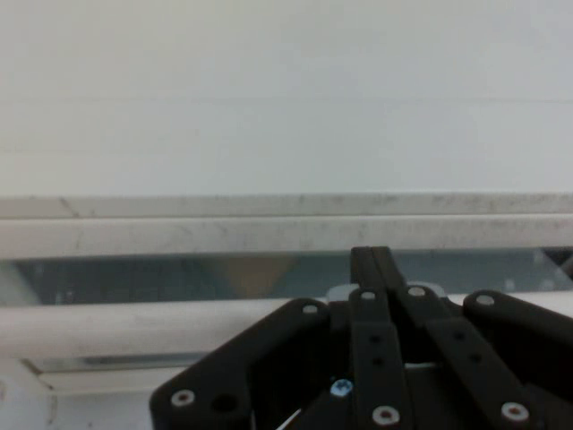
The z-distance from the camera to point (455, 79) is 0.28 m.
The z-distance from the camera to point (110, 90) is 0.26 m.
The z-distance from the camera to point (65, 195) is 0.22 m.
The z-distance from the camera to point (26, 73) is 0.26 m.
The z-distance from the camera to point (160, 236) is 0.25 m.
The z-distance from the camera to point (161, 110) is 0.25 m.
